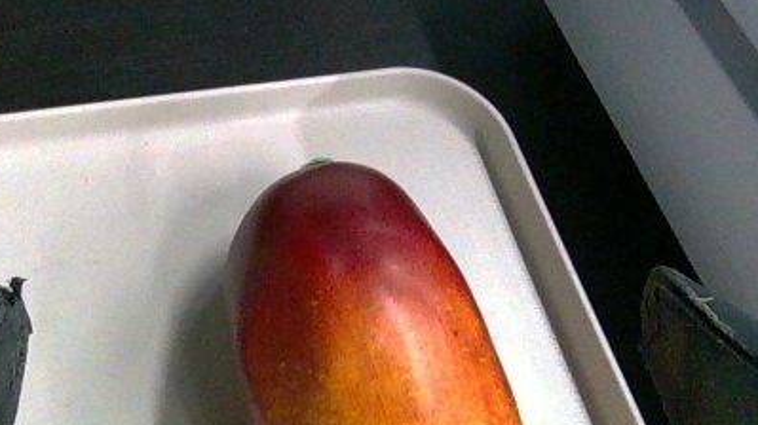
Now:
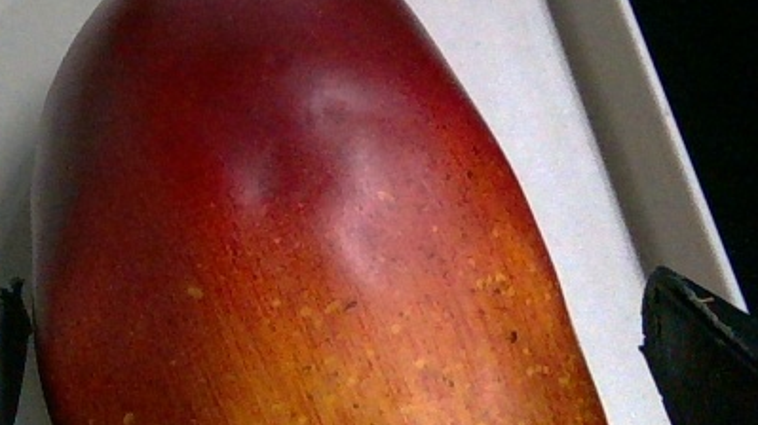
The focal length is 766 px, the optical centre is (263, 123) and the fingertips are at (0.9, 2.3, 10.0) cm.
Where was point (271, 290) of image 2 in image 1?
[348, 301]
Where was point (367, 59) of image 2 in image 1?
[390, 215]
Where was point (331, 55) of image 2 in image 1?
[374, 213]
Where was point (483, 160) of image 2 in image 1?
[444, 262]
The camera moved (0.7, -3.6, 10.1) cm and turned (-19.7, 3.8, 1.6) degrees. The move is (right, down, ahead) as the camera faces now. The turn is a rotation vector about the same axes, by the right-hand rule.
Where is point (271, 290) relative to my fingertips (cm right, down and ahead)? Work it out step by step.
Match in image 1: (348, 301)
Lens distortion: small
With the camera's turn undone = (348, 301) rotated by (19.7, -3.8, -1.6) degrees = (296, 32)
Parallax in y = 32 - 290 = -258 px
Pixels from centre = 32 - 123 = -91 px
Depth = (focal length × move down - pixels from centre × move ahead) / parallax = (766 × (-3.6) - (-91) × 10.1) / (-258) = (-2757.6 - (-919.1)) / (-258) = -1838.5 / (-258) = 7.1 cm
Right of the camera = (x - centre x) × depth / focal length = (271 - 263) × 7.1 / 766 = 0.1 cm
Down from the camera = (y - centre y) × depth / focal length = (290 - 123) × 7.1 / 766 = 1.5 cm
From the fingertips = (right, down, depth) - fingertips = (0.1, 1.5, 7.1) - (0.9, 2.3, 10.0) = (-0.8, -0.8, -2.9) cm
If I closed now, would that point be between the fingertips? no
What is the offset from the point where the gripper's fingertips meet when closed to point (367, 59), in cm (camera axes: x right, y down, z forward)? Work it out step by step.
Match in image 1: (390, 215)
Lens distortion: small
With the camera's turn undone = (390, 215) rotated by (19.7, -3.8, -1.6) degrees = (339, -54)
Parallax in y = -54 - 59 = -113 px
Pixels from centre = -54 - 123 = -177 px
Depth = (focal length × move down - pixels from centre × move ahead) / parallax = (766 × (-3.6) - (-177) × 10.1) / (-113) = (-2757.6 - (-1787.7)) / (-113) = -969.9 / (-113) = 8.6 cm
Right of the camera = (x - centre x) × depth / focal length = (367 - 263) × 8.6 / 766 = 1.2 cm
Down from the camera = (y - centre y) × depth / focal length = (59 - 123) × 8.6 / 766 = -0.7 cm
From the fingertips = (right, down, depth) - fingertips = (1.2, -0.7, 8.6) - (0.9, 2.3, 10.0) = (0.3, -3.0, -1.4) cm
If I closed now, would that point be between the fingertips? no
